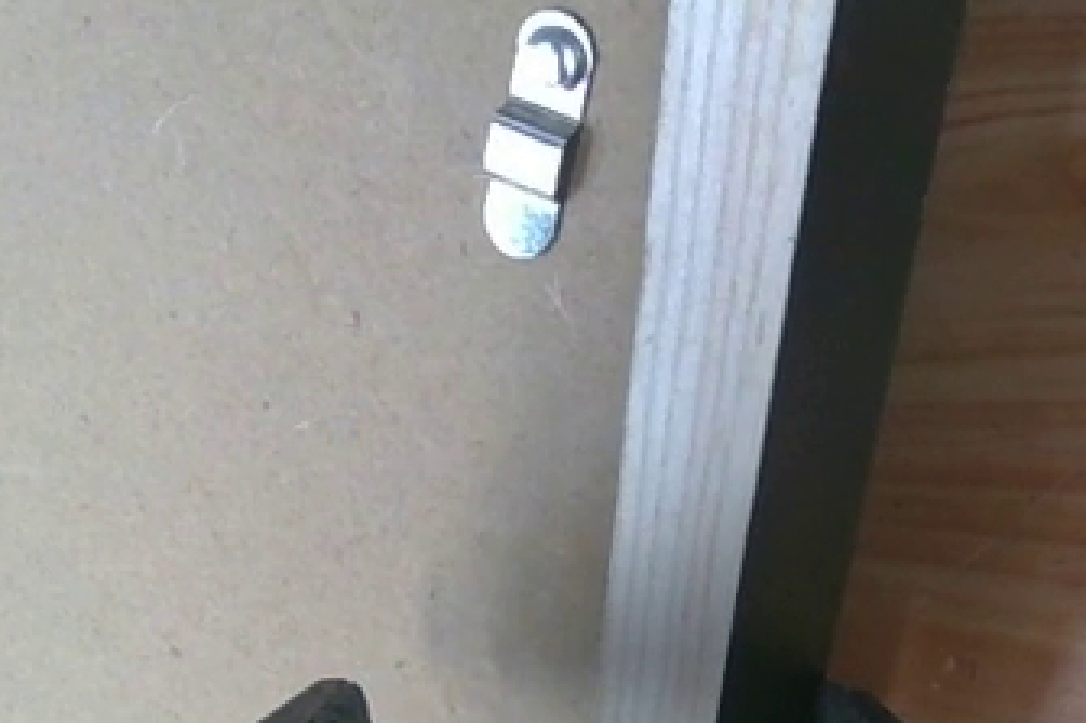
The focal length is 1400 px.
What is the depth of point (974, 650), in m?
0.172
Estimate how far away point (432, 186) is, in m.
0.153
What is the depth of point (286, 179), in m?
0.163
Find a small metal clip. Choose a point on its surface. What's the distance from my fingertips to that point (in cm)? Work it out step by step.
Where the fingertips would meet: pixel (571, 719), depth: about 14.9 cm
Small metal clip: pixel (552, 69), depth: about 14.1 cm
Forward = object depth - fingertip depth = 14.1 - 14.9 = -0.8 cm
Right of the fingertips: about -0.2 cm
Down from the fingertips: about -6.7 cm
Straight-line distance = sqrt(forward^2 + right^2 + down^2) = sqrt((-0.8)^2 + (-0.2)^2 + (-6.7)^2) = 6.8 cm
